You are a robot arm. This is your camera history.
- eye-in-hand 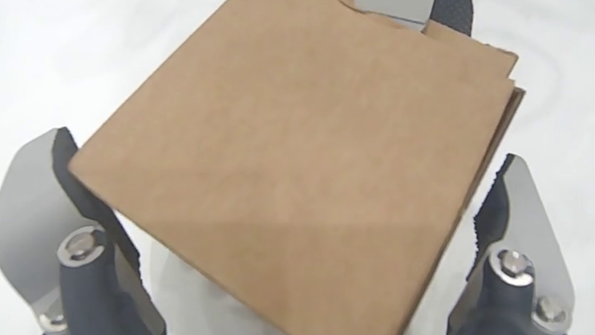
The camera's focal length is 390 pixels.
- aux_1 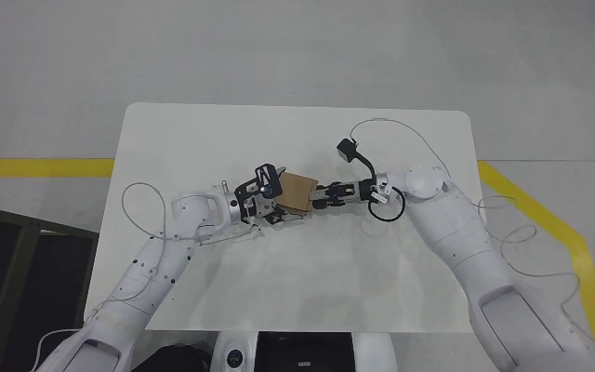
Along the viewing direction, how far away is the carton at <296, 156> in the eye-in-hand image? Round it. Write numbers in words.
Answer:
nine centimetres
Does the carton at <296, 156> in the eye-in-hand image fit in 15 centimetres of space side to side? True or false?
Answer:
true
